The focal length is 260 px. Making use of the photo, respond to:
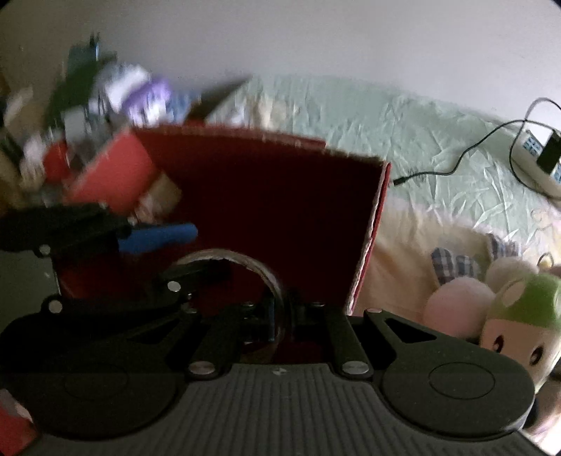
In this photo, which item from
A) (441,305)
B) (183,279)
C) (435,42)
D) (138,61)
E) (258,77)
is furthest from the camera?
(138,61)

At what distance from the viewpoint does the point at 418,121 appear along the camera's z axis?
388 millimetres

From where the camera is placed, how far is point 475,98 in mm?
360

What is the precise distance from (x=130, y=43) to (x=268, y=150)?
0.738 meters

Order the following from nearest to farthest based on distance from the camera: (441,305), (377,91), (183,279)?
1. (183,279)
2. (441,305)
3. (377,91)

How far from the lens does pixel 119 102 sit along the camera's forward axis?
48.1 cm

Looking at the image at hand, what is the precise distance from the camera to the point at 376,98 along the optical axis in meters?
0.435

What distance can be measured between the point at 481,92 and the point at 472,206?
27.3cm

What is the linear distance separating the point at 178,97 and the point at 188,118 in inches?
3.63

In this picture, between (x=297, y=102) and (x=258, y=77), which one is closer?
(x=297, y=102)

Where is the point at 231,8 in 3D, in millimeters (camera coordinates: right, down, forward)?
(-104, -464, 404)

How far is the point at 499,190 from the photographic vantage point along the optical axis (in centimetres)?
28.9

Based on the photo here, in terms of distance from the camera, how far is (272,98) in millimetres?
469

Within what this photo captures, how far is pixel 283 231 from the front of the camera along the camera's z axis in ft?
0.951

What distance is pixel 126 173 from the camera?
27.8 centimetres

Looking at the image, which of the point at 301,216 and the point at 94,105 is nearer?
the point at 301,216

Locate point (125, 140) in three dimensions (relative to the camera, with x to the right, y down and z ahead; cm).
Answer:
(-18.5, -10.3, 26.0)

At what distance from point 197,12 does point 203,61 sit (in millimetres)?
144

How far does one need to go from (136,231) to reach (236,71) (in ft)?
1.834

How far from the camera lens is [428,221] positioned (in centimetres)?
28.3

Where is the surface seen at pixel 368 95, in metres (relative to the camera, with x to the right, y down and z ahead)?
(0.170, -0.255, 0.443)

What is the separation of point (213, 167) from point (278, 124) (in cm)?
19.8

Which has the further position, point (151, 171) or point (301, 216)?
point (151, 171)
